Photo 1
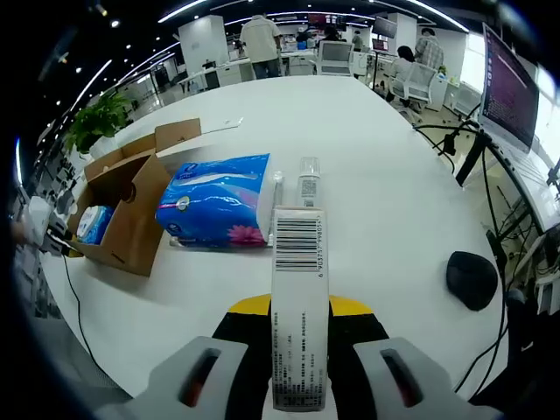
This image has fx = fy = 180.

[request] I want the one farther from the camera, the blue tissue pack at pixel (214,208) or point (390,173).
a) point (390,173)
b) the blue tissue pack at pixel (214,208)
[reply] a) point (390,173)
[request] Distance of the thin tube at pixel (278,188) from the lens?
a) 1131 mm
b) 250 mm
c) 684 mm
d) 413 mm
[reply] b) 250 mm
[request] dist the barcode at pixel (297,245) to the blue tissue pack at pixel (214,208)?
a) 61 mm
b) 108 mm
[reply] b) 108 mm
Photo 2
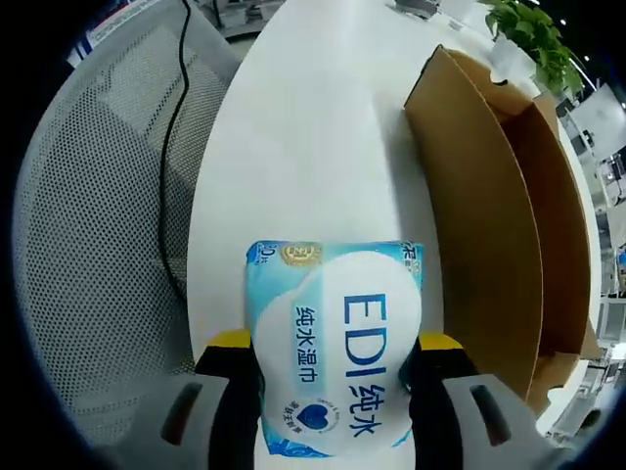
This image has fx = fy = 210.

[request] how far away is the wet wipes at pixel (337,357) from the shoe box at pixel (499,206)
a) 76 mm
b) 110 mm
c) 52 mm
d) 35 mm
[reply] b) 110 mm
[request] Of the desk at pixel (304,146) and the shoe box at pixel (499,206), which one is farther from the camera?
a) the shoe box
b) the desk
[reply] b) the desk
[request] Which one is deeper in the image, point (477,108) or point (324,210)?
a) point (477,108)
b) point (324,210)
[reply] b) point (324,210)
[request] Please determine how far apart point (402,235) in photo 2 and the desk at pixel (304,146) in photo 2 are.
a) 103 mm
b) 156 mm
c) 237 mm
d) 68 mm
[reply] a) 103 mm
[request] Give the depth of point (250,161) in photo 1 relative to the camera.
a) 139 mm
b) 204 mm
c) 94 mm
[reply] b) 204 mm
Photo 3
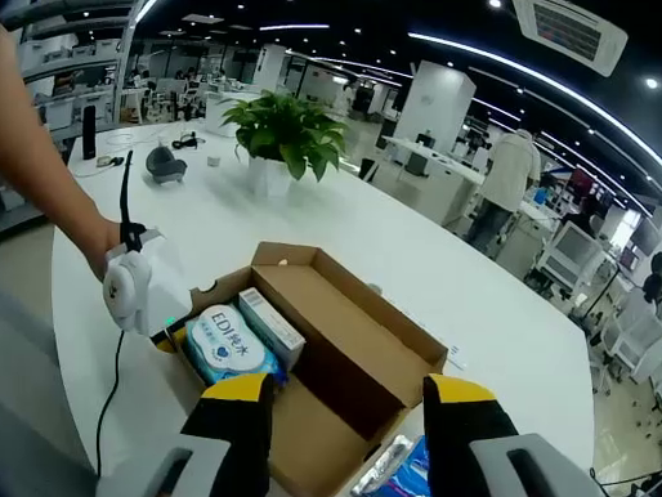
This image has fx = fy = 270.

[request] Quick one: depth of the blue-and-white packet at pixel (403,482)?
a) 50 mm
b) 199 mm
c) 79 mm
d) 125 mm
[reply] b) 199 mm
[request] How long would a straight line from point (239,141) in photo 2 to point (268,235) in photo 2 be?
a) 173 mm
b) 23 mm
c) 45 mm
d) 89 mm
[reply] d) 89 mm
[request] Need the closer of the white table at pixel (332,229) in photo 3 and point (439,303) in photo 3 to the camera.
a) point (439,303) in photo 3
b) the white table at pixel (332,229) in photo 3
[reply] a) point (439,303) in photo 3
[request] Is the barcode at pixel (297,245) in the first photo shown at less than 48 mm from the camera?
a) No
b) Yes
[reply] a) No
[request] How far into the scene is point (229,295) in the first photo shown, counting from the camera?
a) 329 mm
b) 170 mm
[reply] b) 170 mm
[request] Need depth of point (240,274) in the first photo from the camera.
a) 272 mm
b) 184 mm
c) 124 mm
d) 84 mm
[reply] b) 184 mm
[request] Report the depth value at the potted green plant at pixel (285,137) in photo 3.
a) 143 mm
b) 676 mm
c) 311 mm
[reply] b) 676 mm
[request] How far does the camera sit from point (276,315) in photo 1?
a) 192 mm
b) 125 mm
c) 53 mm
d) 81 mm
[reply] d) 81 mm
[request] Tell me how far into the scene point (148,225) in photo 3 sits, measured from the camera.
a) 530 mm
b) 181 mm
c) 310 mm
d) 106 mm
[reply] a) 530 mm
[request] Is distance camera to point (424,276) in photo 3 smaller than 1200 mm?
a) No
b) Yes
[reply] b) Yes
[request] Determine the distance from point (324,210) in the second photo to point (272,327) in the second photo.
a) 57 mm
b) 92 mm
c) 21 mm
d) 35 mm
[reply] b) 92 mm
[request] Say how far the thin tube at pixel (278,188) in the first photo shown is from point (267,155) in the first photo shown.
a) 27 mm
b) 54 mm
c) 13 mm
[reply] b) 54 mm
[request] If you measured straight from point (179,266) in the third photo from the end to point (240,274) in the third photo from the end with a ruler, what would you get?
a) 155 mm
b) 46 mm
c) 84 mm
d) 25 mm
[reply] c) 84 mm
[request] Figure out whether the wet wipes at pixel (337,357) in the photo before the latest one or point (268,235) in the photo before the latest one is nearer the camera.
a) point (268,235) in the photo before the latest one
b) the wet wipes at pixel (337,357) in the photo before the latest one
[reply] b) the wet wipes at pixel (337,357) in the photo before the latest one
